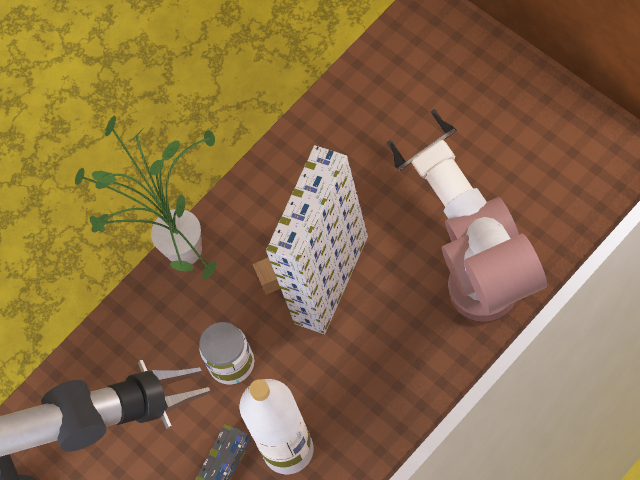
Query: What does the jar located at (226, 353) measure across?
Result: About 0.08 m.
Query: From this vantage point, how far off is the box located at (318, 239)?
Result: About 2.99 m.
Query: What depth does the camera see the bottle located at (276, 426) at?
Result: About 2.91 m.
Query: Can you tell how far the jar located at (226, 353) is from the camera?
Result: About 3.12 m.
